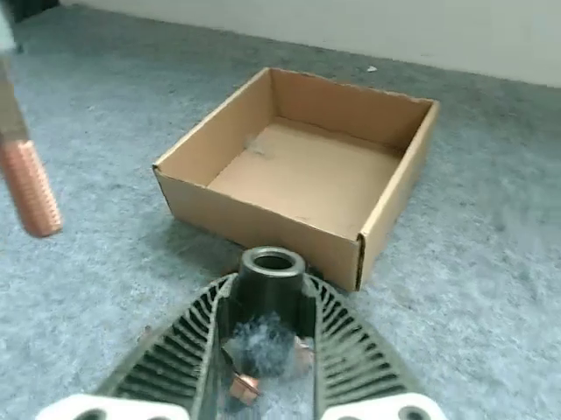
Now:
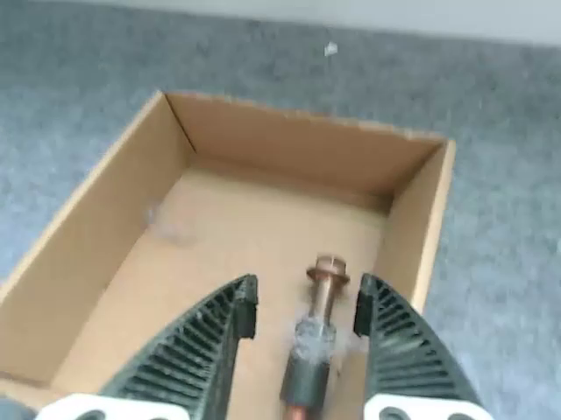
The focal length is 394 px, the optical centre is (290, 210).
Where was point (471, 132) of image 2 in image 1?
[459, 122]
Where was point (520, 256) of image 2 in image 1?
[478, 186]
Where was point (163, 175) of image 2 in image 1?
[259, 120]
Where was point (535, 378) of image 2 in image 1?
[476, 240]
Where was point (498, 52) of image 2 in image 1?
[485, 81]
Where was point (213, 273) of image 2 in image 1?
[285, 176]
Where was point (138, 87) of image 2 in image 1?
[238, 78]
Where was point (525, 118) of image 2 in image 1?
[496, 118]
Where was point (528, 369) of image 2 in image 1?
[472, 236]
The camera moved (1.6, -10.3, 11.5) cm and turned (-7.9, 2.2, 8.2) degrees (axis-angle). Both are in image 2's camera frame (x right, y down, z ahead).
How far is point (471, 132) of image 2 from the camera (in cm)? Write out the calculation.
Match in image 1: (459, 122)
Lens distortion: small
Without the rotation = (459, 122) rotated by (7.9, -2.2, -8.2) degrees = (430, 41)
Disparity in y = 41 - 132 = -91 px
Pixels from centre = 41 - 210 = -169 px
Depth = (focal length · move down - pixels from centre · move ahead) / disparity = (394 · (-10.3) - (-169) · 11.5) / (-91) = (-4058.2 - (-1943.5)) / (-91) = -2114.7 / (-91) = 23.2 cm
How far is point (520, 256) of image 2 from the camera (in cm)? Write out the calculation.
Match in image 1: (478, 186)
Lens distortion: small
Without the rotation = (478, 186) rotated by (7.9, -2.2, -8.2) degrees = (455, 106)
Disparity in y = 106 - 256 = -150 px
Pixels from centre = 106 - 210 = -104 px
Depth = (focal length · move down - pixels from centre · move ahead) / disparity = (394 · (-10.3) - (-104) · 11.5) / (-150) = (-4058.2 - (-1196)) / (-150) = -2862.2 / (-150) = 19.1 cm
